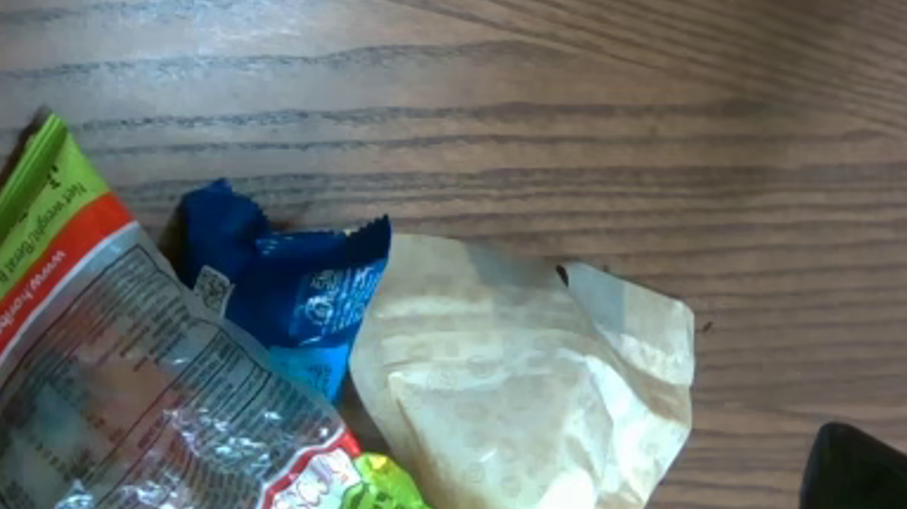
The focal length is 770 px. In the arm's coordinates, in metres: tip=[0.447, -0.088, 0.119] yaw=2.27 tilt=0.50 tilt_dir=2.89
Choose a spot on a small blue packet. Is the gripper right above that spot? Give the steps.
Small blue packet: at (285, 282)
Where the gripper would land: (209, 264)
Offset right in the picture ≈ 0.015 m
Offset up in the picture ≈ -0.002 m
Picture right, in the arm's axes = (cos(yaw), sin(yaw)) = (cos(2.27), sin(2.27)) = (-0.644, 0.765)
Picture up, in the arm's axes = (-sin(yaw), cos(yaw)) = (-0.765, -0.644)
Move = offset right × picture right + offset up × picture up = 0.015 × (-0.644, 0.765) + (-0.002) × (-0.765, -0.644) = (-0.008, 0.013) m
Goal = tip + move = (0.447, -0.088) + (-0.008, 0.013) = (0.439, -0.075) m
Distance to move = √((-0.008)² + 0.013²) = 0.015 m
Lined up (within 0.02 m)? 0.015 < 0.02, so yes
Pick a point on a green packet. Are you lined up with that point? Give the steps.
Green packet: at (197, 500)
Where the gripper would land: (209, 264)
Offset right in the picture ≈ -0.011 m
Offset up in the picture ≈ -0.042 m
Picture right, in the arm's axes = (cos(yaw), sin(yaw)) = (cos(2.27), sin(2.27)) = (-0.644, 0.765)
Picture up, in the arm's axes = (-sin(yaw), cos(yaw)) = (-0.765, -0.644)
Move = offset right × picture right + offset up × picture up = -0.011 × (-0.644, 0.765) + (-0.042) × (-0.765, -0.644) = (0.039, 0.019) m
Goal = tip + move = (0.447, -0.088) + (0.039, 0.019) = (0.486, -0.069) m
Distance to move = √(0.039² + 0.019²) = 0.043 m
Lined up (within 0.02 m)? 0.043 ≥ 0.02, so no
